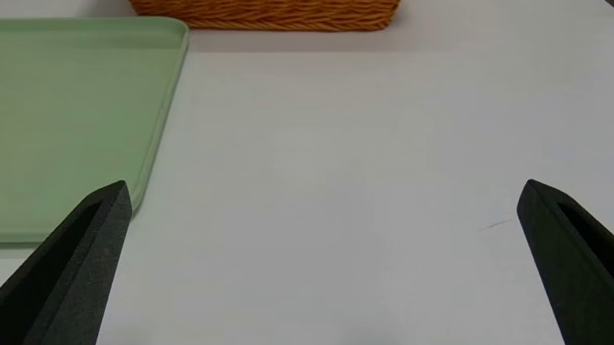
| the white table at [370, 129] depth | 34.2 cm |
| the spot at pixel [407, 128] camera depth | 34.6 cm |
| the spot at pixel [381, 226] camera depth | 27.0 cm |
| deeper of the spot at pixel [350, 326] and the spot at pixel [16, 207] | the spot at pixel [16, 207] |
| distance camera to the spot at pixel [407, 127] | 34.7 cm |
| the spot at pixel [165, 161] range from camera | 30.9 cm |
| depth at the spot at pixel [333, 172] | 30.5 cm |
